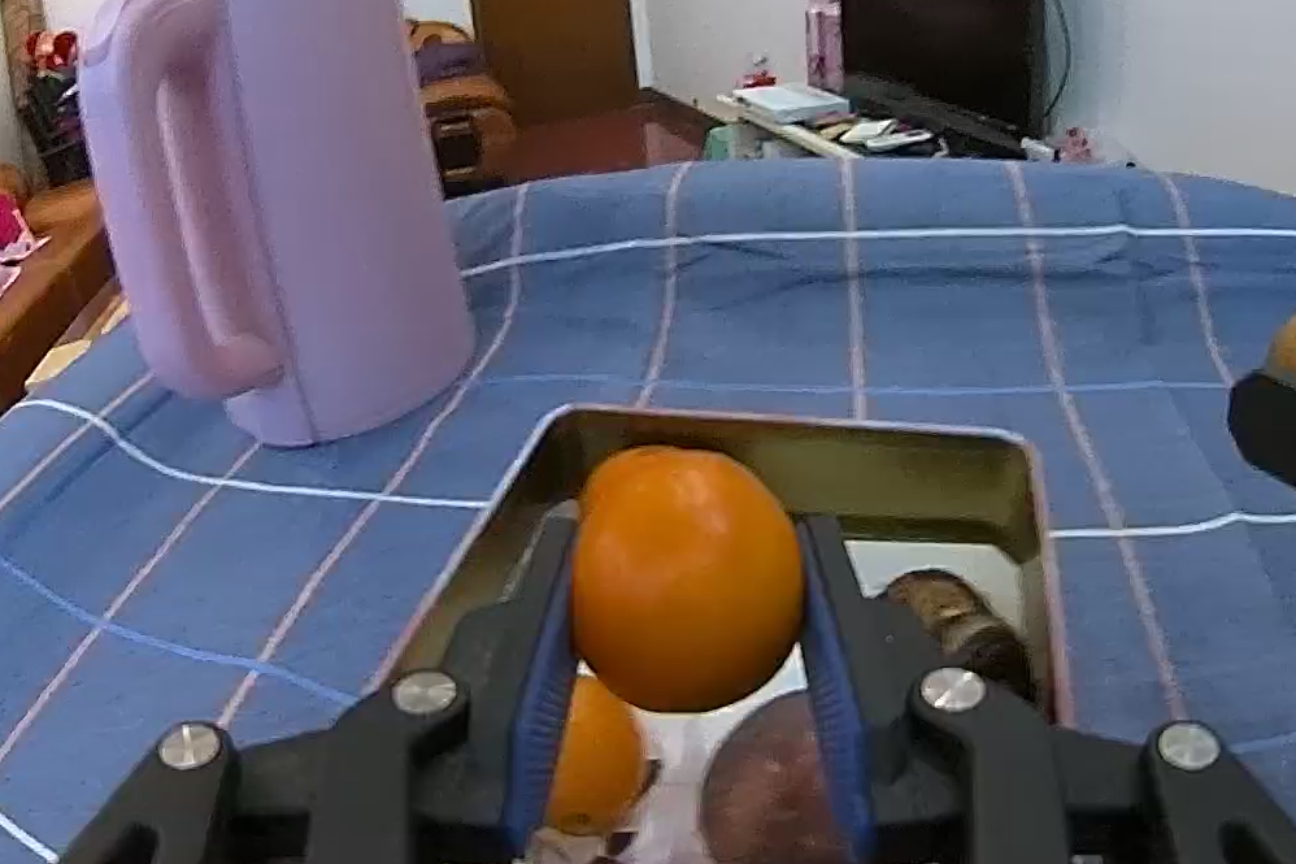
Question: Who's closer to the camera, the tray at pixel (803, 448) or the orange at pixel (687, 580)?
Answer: the orange

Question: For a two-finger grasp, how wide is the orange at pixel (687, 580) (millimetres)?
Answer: about 31 mm

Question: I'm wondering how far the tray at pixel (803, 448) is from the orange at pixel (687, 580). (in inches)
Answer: about 5.6 in

